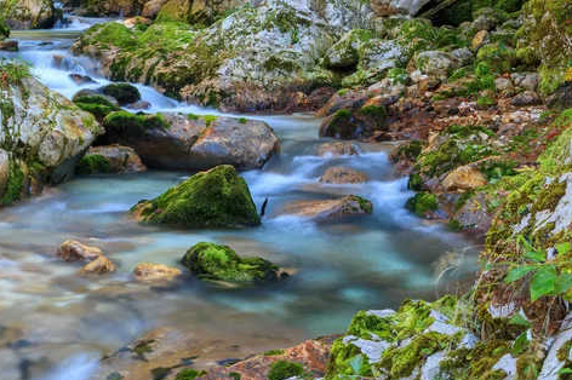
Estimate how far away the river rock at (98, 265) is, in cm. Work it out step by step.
Edge pixels: (82, 268), (115, 267)
True size ≈ 34.0 cm
Size in pixels = √((115 - 82)² + (268 - 267)²) = 33 px
Focal length ≈ 610 px
Depth = focal length · true size / size in pixels = 610 · 34.0 / 33 = 628.5 cm
